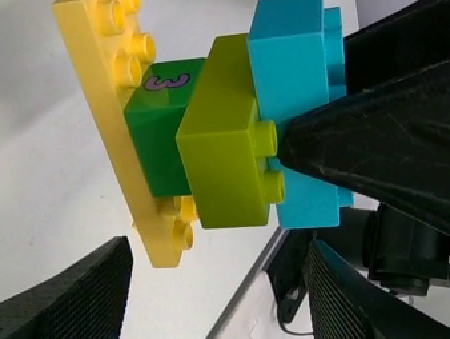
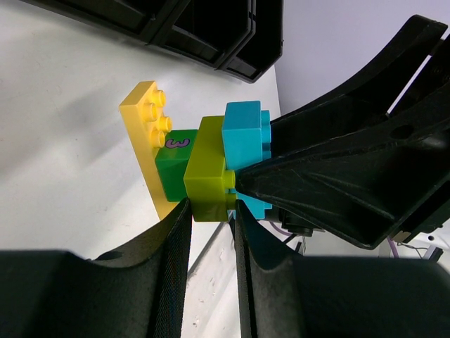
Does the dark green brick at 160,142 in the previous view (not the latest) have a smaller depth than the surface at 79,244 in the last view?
Yes
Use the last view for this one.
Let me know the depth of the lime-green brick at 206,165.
Around 13.3 cm
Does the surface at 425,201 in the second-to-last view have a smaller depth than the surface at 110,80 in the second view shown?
Yes
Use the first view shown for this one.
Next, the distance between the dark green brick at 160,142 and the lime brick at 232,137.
Around 2.8 cm
